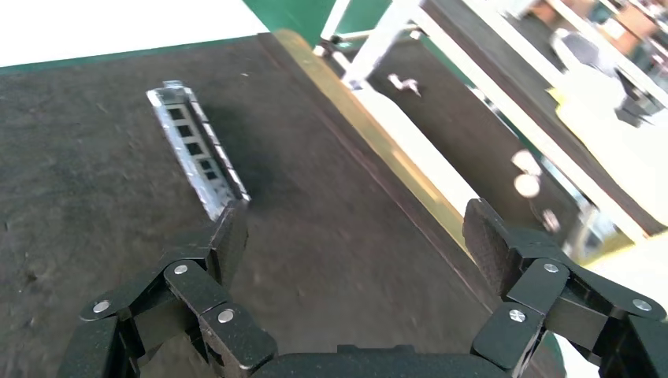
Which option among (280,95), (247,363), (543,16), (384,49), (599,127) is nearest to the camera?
(247,363)

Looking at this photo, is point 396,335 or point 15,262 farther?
point 396,335

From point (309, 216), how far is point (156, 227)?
4.91 inches

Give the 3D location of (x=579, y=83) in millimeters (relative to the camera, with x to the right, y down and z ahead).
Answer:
(644, -290, 893)

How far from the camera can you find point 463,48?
2.722 feet

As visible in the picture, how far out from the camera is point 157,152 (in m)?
0.282

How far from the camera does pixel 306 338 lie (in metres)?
0.252

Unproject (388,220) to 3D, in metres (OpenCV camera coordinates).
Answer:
(0.055, 0.028, 0.349)

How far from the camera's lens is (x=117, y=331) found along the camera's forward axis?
86 mm

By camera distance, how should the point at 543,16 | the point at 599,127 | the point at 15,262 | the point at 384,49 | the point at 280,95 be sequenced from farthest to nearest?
the point at 543,16 > the point at 599,127 > the point at 384,49 > the point at 280,95 > the point at 15,262

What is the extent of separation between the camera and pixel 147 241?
0.239 meters

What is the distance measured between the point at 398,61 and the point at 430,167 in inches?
38.29

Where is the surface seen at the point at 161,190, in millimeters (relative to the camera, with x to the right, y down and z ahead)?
(-134, -2, 265)

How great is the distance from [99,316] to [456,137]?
1.349 metres

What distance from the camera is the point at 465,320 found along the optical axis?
1.064ft

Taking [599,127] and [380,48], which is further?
[599,127]

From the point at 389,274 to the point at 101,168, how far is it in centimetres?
25.1

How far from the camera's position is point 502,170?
131.8cm

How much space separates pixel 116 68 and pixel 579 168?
2.819ft

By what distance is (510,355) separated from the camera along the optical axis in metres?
0.072

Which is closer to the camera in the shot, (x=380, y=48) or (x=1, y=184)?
(x=1, y=184)

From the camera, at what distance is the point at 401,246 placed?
1.109ft

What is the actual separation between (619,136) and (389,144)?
66.5 centimetres
